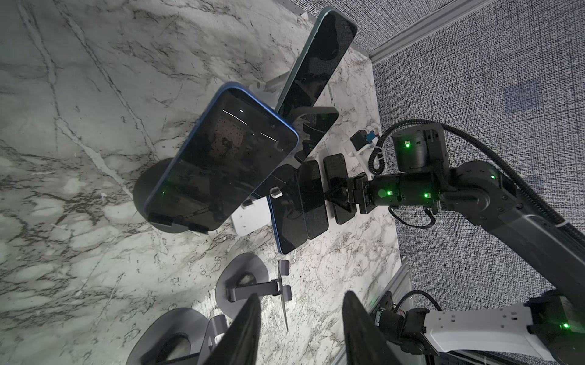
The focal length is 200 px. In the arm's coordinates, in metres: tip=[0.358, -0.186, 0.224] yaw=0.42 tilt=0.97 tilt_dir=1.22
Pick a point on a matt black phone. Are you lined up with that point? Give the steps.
Matt black phone: pixel (309, 175)
Spot straight below the gripper: (168, 256)
Error right in the picture ≈ 0.236 m
Error up in the picture ≈ 0.127 m
Picture right, in the arm's axes = (cos(yaw), sin(yaw)) = (cos(0.42), sin(0.42)) = (0.913, 0.408)
Picture up, in the arm's axes = (-sin(yaw), cos(yaw)) = (-0.408, 0.913)
Move = error right · picture right + error up · picture up = 0.236 · (0.913, 0.408) + 0.127 · (-0.408, 0.913) = (0.164, 0.212) m
New position = tip + move = (0.358, -0.186) + (0.164, 0.212) = (0.522, 0.026) m
Distance to move = √(0.164² + 0.212²) = 0.268 m
Lined up (within 0.02 m)? 0.268 ≥ 0.02, so no
